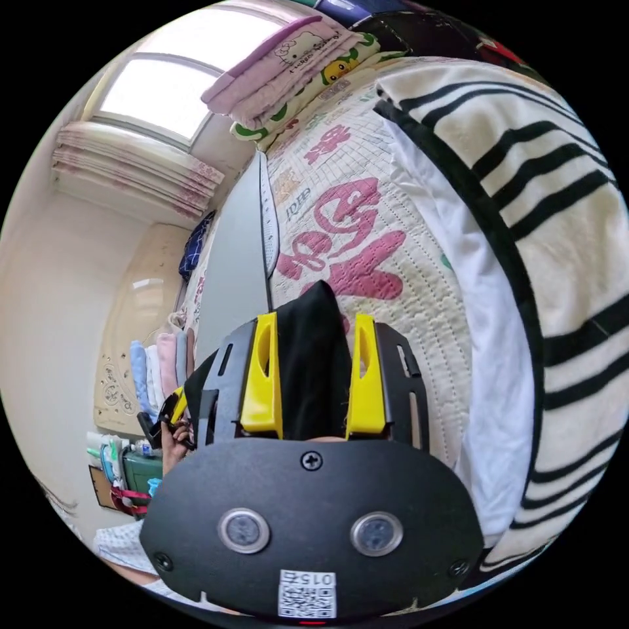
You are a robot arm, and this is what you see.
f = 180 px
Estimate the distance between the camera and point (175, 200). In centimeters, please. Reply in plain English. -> Point (175, 200) lies at roughly 149.8 centimeters from the camera.
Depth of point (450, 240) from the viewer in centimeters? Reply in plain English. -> The depth at point (450, 240) is 12.4 centimeters.
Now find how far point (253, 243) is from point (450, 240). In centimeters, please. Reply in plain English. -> A straight line from point (450, 240) to point (253, 243) would be 45.8 centimeters long.
